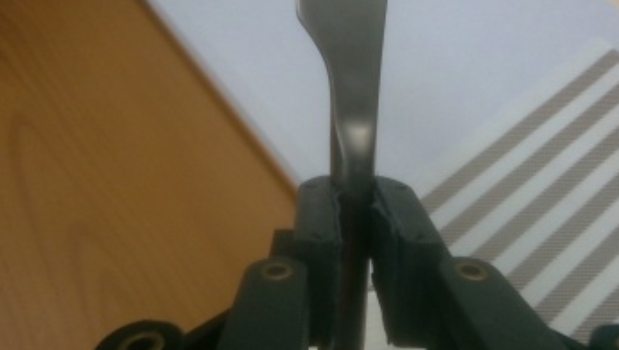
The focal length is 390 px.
Distance between the point at (x=470, y=347) and the point at (x=221, y=280) please
Use cm.
approximately 19.5 cm
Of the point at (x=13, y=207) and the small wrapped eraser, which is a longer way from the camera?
not visible
Please give distance of the point at (x=49, y=128) from the point at (x=447, y=340). Use cm.
approximately 29.6 cm
